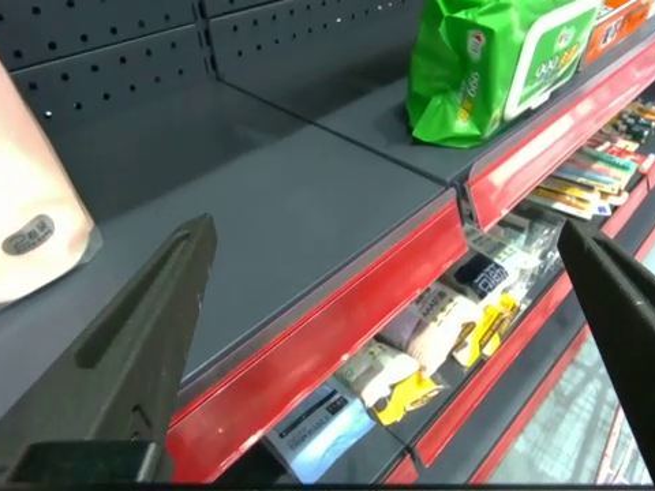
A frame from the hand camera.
> Compute the depth of point (x=479, y=87) in camera coordinates. Answer in a sentence.
The scene depth at point (x=479, y=87) is 304 mm.
> Depth comparison between point (x=650, y=154) and point (x=53, y=158): which is farther? Answer in a sentence.
Comparing point (x=53, y=158) and point (x=650, y=154), the more distant object is point (x=650, y=154).
> From the camera's point of view, which is nearer: point (x=38, y=225) or point (x=476, y=259)? Answer in a sentence.
From the camera's viewpoint, the closer of point (x=38, y=225) and point (x=476, y=259) is point (x=38, y=225).
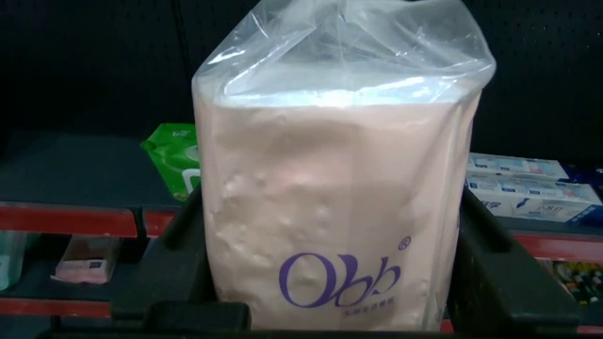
> Compute the depth of point (x=115, y=137) in camera coordinates. Answer in a sentence.
The scene depth at point (x=115, y=137) is 517 mm.
> Depth comparison between point (x=16, y=27) and point (x=88, y=246): which is farther? Answer in a sentence.
Comparing point (x=88, y=246) and point (x=16, y=27), the more distant object is point (x=88, y=246).
> From the camera's point of view, which is nearer: point (x=141, y=129) or point (x=579, y=143)? Answer in a sentence.
From the camera's viewpoint, the closer of point (x=141, y=129) and point (x=579, y=143) is point (x=141, y=129).
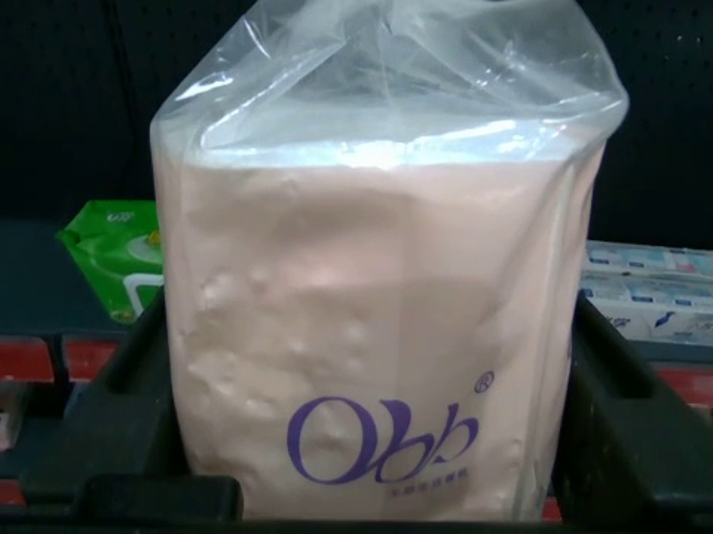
> Compute the depth of point (x=658, y=113) in camera coordinates. Answer in a sentence.
The scene depth at point (x=658, y=113) is 613 mm.
> Depth comparison between point (x=679, y=25) and point (x=684, y=226): which is farther? Answer in a sentence.
Comparing point (x=684, y=226) and point (x=679, y=25), the more distant object is point (x=684, y=226).
> From the camera's point of view, which is nearer: point (x=77, y=89) or point (x=637, y=303)? Answer in a sentence.
From the camera's viewpoint, the closer of point (x=77, y=89) and point (x=637, y=303) is point (x=637, y=303).
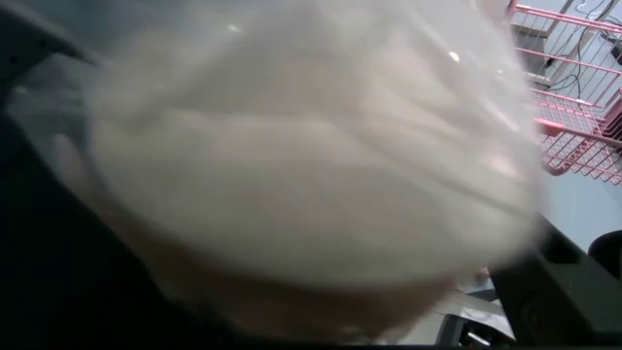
> Compute the depth of point (x=601, y=209) in camera coordinates. Answer in a sentence.
The scene depth at point (x=601, y=209) is 1352 mm.
